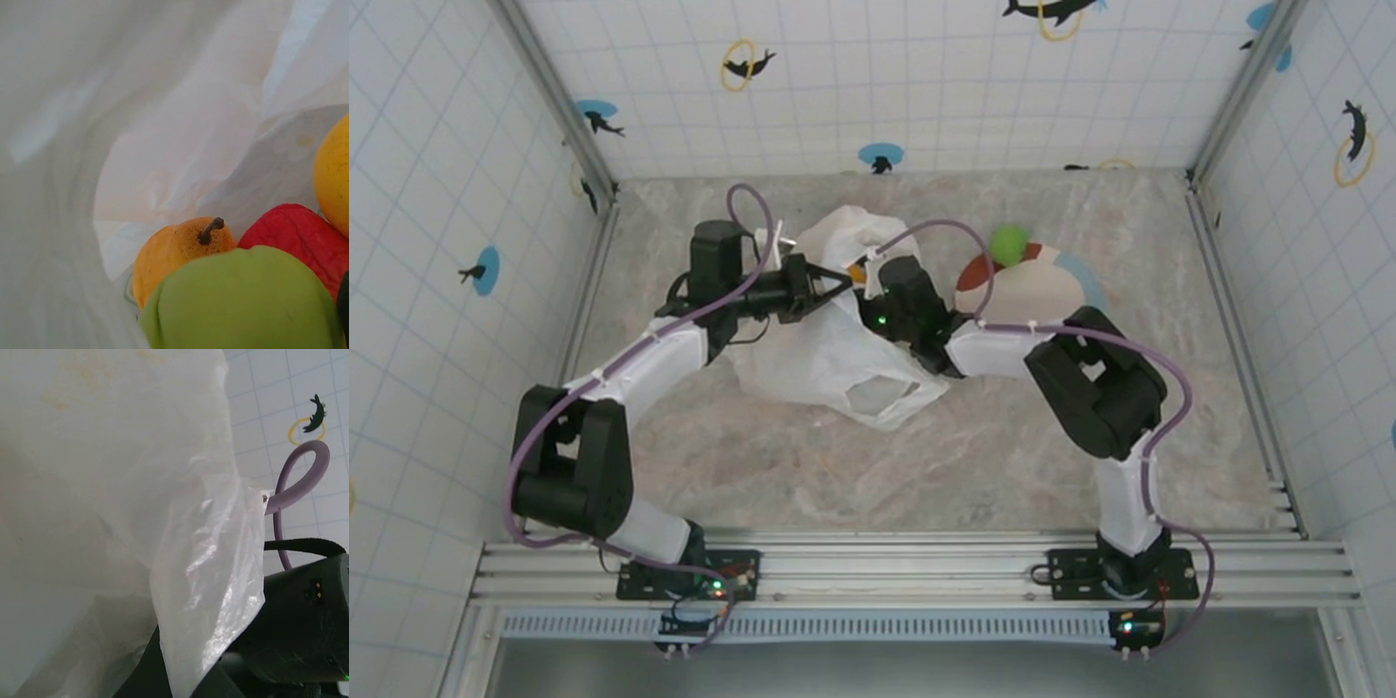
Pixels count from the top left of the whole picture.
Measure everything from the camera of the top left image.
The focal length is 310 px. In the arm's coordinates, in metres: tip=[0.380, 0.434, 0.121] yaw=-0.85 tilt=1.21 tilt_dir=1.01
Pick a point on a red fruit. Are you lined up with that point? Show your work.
Red fruit: pixel (302, 232)
Where the gripper would land if lowered vertically: (198, 289)
Error right in the picture ≈ 0.018 m
Error up in the picture ≈ 0.037 m
Picture right, in the arm's axes = (cos(yaw), sin(yaw)) = (cos(-0.85), sin(-0.85)) = (0.660, -0.751)
Picture up, in the arm's axes = (-sin(yaw), cos(yaw)) = (0.751, 0.660)
Move = error right × picture right + error up × picture up = 0.018 × (0.660, -0.751) + 0.037 × (0.751, 0.660) = (0.040, 0.011) m
Target = tip + move = (0.380, 0.434) + (0.040, 0.011) = (0.420, 0.445) m
Distance to move = √(0.040² + 0.011²) = 0.041 m
Lined up (within 0.02 m)? 0.041 ≥ 0.02, so no
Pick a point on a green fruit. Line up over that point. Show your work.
Green fruit: pixel (244, 310)
Where the gripper would land if lowered vertically: (198, 289)
Error right in the picture ≈ 0.014 m
Error up in the picture ≈ -0.007 m
Picture right, in the arm's axes = (cos(yaw), sin(yaw)) = (cos(-0.85), sin(-0.85)) = (0.660, -0.751)
Picture up, in the arm's axes = (-sin(yaw), cos(yaw)) = (0.751, 0.660)
Move = error right × picture right + error up × picture up = 0.014 × (0.660, -0.751) + (-0.007) × (0.751, 0.660) = (0.004, -0.015) m
Target = tip + move = (0.380, 0.434) + (0.004, -0.015) = (0.384, 0.419) m
Distance to move = √(0.004² + (-0.015)²) = 0.016 m
Lined up to begin with (within 0.02 m)? 0.016 < 0.02, so yes
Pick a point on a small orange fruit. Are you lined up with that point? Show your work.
Small orange fruit: pixel (173, 251)
Where the gripper would land if lowered vertically: (198, 289)
Error right in the picture ≈ -0.044 m
Error up in the picture ≈ 0.038 m
Picture right, in the arm's axes = (cos(yaw), sin(yaw)) = (cos(-0.85), sin(-0.85)) = (0.660, -0.751)
Picture up, in the arm's axes = (-sin(yaw), cos(yaw)) = (0.751, 0.660)
Move = error right × picture right + error up × picture up = -0.044 × (0.660, -0.751) + 0.038 × (0.751, 0.660) = (-0.001, 0.058) m
Target = tip + move = (0.380, 0.434) + (-0.001, 0.058) = (0.379, 0.492) m
Distance to move = √((-0.001)² + 0.058²) = 0.058 m
Lined up (within 0.02 m)? 0.058 ≥ 0.02, so no
